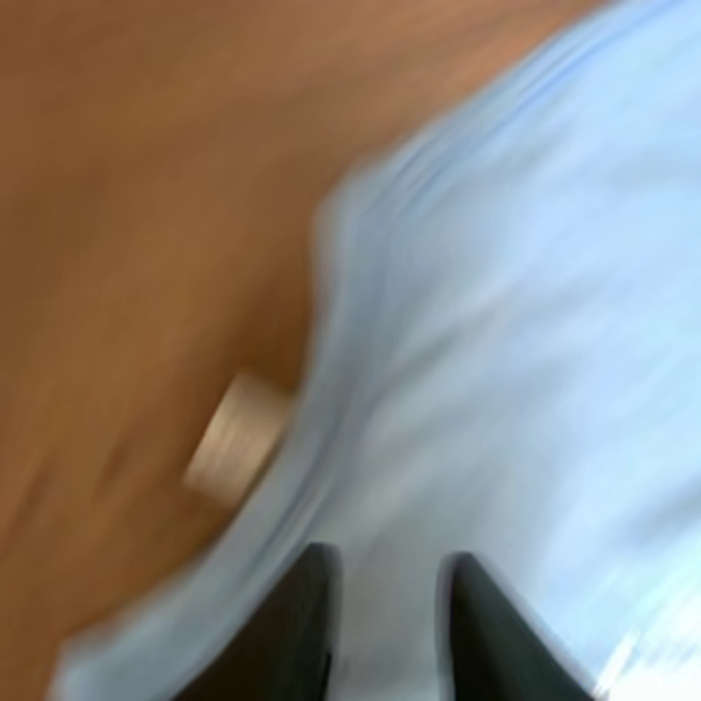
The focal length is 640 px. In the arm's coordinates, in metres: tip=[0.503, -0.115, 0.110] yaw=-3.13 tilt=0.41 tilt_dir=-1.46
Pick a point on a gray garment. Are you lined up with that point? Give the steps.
Gray garment: at (657, 388)
Where the gripper would land: (406, 435)
Offset right in the picture: about 0.081 m
Offset up in the picture: about 0.017 m
Picture right, in the arm's axes = (cos(yaw), sin(yaw)) = (cos(-3.13), sin(-3.13)) = (-1.000, -0.012)
Picture up, in the arm's axes = (-sin(yaw), cos(yaw)) = (0.012, -1.000)
Move = offset right * picture right + offset up * picture up = 0.081 * (-1.000, -0.012) + 0.017 * (0.012, -1.000) = (-0.081, -0.018) m
Target = tip + move = (0.503, -0.115) + (-0.081, -0.018) = (0.422, -0.133) m
Distance to move = sqrt((-0.081)^2 + (-0.018)^2) = 0.083 m
Lined up (within 0.02 m)? 0.083 >= 0.02, so no
